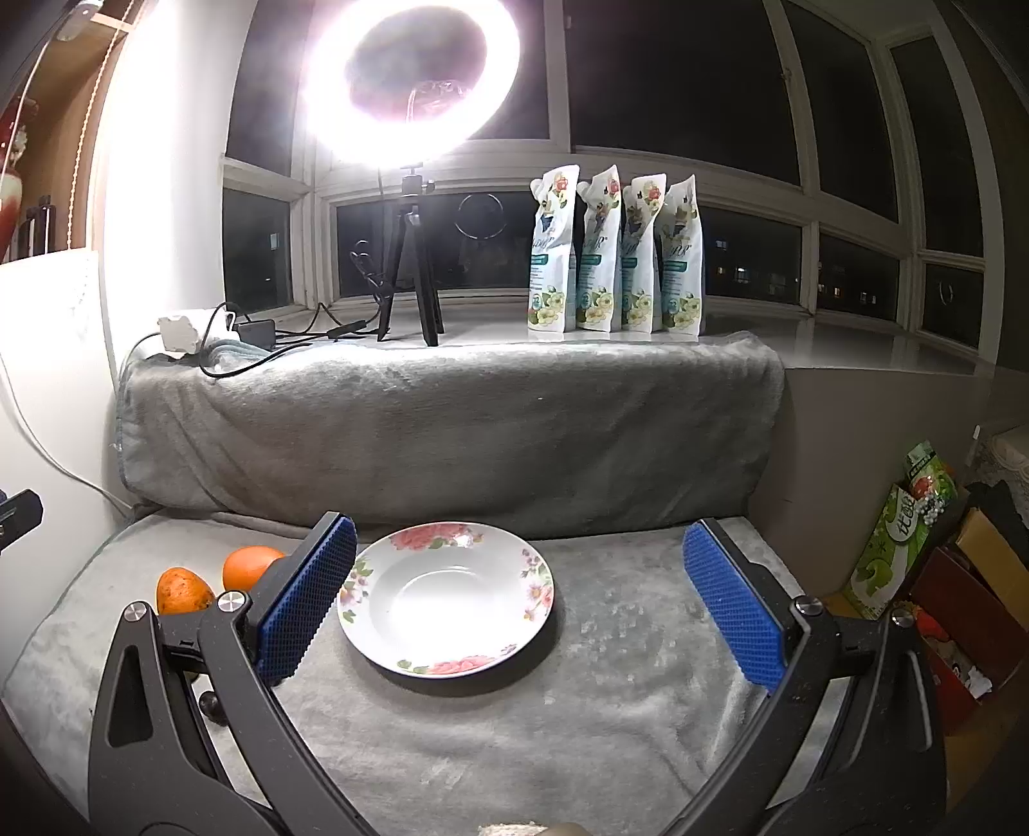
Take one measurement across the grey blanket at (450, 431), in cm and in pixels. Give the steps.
Actual span ≈ 16.9 cm
Edge pixels: (449, 347), (453, 519)
Apparent span = √((453 - 449)² + (519 - 347)²) = 172 px
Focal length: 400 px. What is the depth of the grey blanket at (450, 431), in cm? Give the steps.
Depth = focal length · actual span / apparent span = 400 · 16.9 / 172 = 39.3 cm
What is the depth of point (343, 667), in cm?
23.5
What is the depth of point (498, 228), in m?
1.054
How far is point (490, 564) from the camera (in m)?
0.343
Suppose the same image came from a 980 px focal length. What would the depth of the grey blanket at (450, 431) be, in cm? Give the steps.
Depth = focal length · actual span / apparent span = 980 · 16.9 / 172 = 96.3 cm
